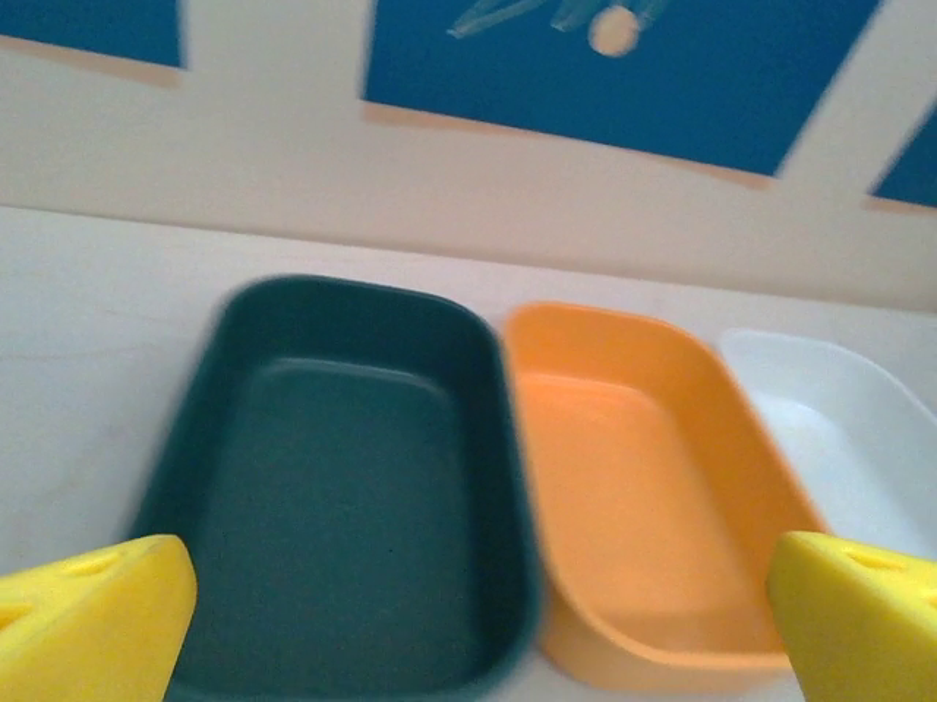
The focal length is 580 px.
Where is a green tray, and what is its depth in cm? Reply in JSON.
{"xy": [337, 497], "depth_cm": 31.6}
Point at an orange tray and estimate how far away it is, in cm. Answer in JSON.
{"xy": [644, 483], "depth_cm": 37.9}
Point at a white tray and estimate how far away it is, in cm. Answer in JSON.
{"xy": [842, 439], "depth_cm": 46.7}
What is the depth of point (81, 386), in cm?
33.2
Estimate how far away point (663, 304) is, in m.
0.577
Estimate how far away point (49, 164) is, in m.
0.427
